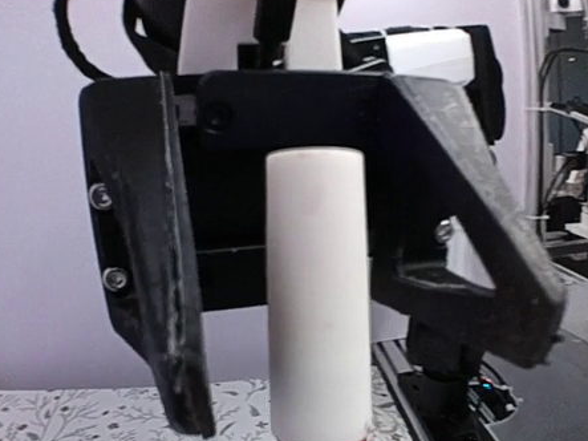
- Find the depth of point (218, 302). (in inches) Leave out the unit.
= 5.1
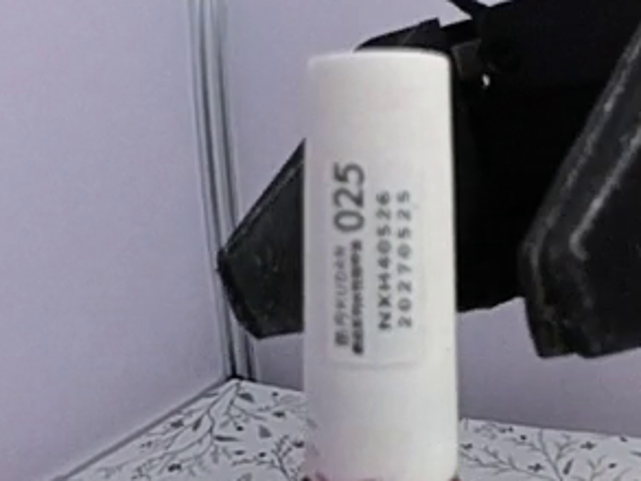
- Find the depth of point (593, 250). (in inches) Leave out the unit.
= 3.0
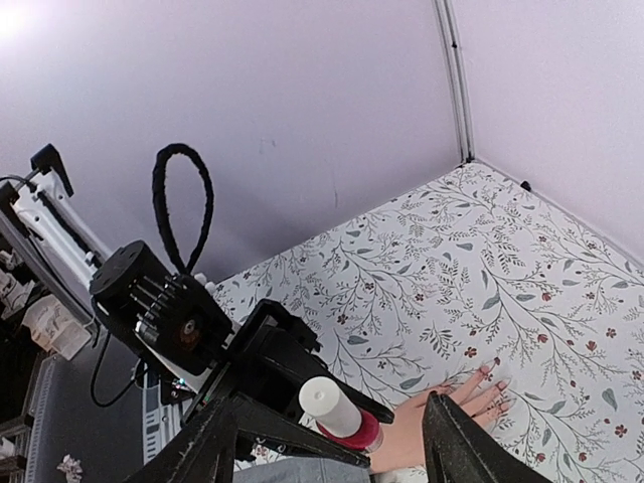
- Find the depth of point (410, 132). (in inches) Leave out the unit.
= 28.9
